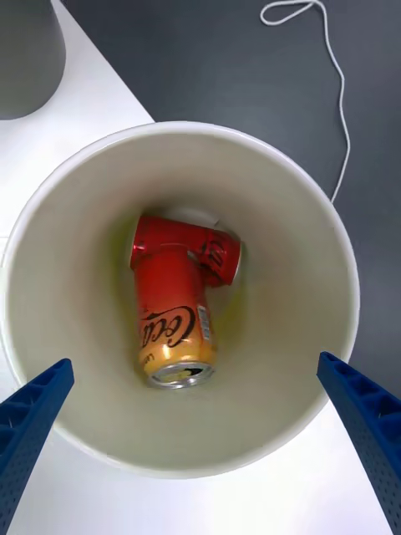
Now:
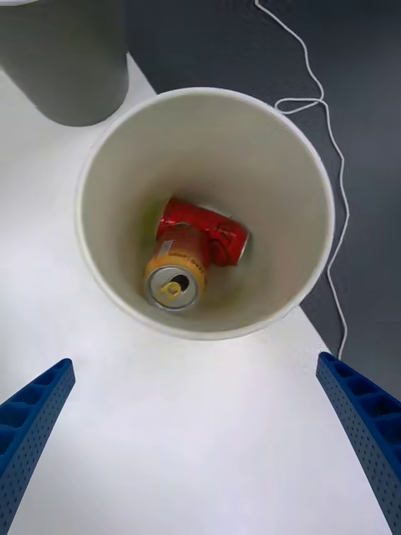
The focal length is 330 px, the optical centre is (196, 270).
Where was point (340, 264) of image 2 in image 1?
hidden
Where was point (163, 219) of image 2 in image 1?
[135, 245]
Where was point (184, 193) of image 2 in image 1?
[157, 204]
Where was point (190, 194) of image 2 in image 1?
[164, 203]
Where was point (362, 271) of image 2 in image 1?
[372, 247]
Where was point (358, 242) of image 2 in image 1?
[367, 213]
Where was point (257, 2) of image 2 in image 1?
out of view
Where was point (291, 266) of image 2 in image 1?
[297, 326]
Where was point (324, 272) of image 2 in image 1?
hidden
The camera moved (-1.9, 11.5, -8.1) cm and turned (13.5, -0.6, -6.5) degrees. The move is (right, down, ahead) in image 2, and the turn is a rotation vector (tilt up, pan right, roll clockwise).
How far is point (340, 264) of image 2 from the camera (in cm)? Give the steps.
In image 1: hidden, so can't triangulate
Depth: about 58.5 cm
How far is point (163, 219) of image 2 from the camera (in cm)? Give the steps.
In image 1: (135, 245)
Lens distortion: small
Without the rotation = (135, 245) rotated by (-13.5, 0.6, 6.5) degrees = (137, 316)
Disparity in y = 316 - 219 = 97 px
Pixels from centre = 316 - 270 = 46 px
Depth = (focal length * move down - pixels from centre * move ahead) / disparity = (330 * 11.5 - 46 * (-8.1)) / 97 = (3795 - (-372.6)) / 97 = 4167.6 / 97 = 43.0 cm
